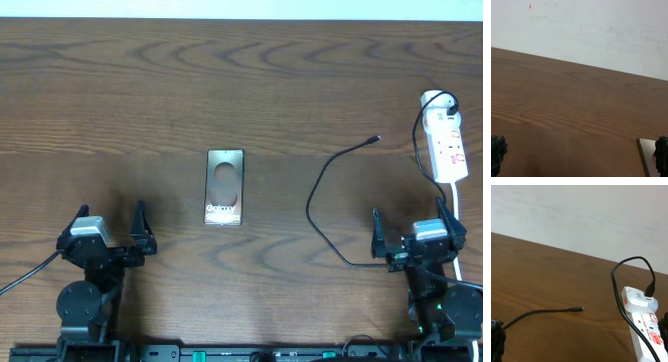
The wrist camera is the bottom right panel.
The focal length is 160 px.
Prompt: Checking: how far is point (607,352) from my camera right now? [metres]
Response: around 0.273 metres

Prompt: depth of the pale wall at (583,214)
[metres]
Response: around 0.557 metres

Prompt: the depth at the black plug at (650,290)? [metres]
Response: around 0.353 metres

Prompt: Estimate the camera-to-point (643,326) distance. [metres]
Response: around 0.311 metres

